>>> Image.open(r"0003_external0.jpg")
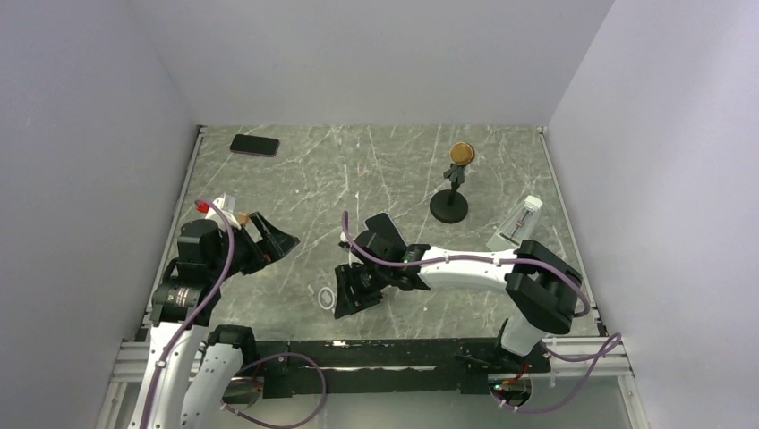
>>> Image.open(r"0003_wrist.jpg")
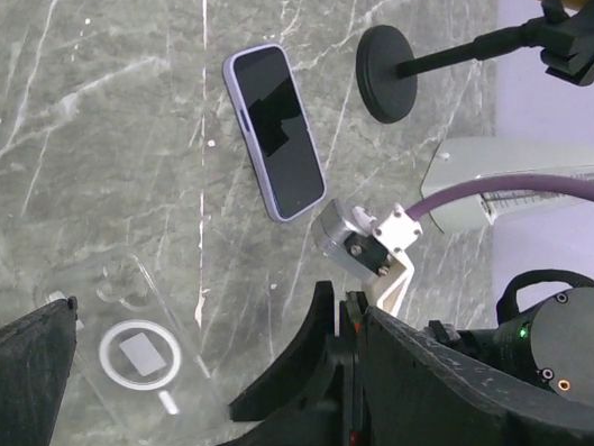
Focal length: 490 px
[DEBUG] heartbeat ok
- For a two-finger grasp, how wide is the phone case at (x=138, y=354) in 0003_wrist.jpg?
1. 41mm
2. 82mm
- 2. 82mm
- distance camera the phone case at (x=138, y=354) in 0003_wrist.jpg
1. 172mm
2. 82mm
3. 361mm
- 3. 361mm
